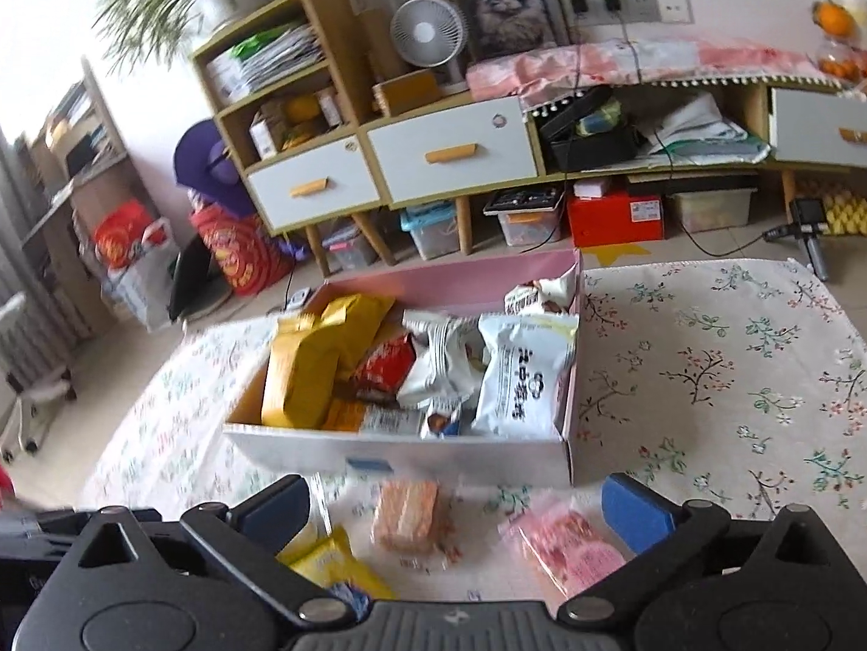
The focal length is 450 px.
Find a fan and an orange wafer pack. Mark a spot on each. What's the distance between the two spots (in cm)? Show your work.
Fan: at (429, 29), depth ≈ 82.4 cm
Orange wafer pack: at (408, 516), depth ≈ 23.9 cm
Gap across the image ≈ 87.1 cm
Depth gap = 82.4 - 23.9 = 58.5 cm
Total distance = sqrt(gap across the image^2 + depth gap^2) = sqrt(87.1^2 + 58.5^2) = 104.9 cm
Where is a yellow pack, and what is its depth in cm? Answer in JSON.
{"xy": [332, 561], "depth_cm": 22.1}
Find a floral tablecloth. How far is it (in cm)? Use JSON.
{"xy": [733, 385], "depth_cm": 26.2}
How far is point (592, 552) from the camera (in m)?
0.191
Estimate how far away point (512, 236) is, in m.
1.101
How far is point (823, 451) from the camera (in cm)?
20.2
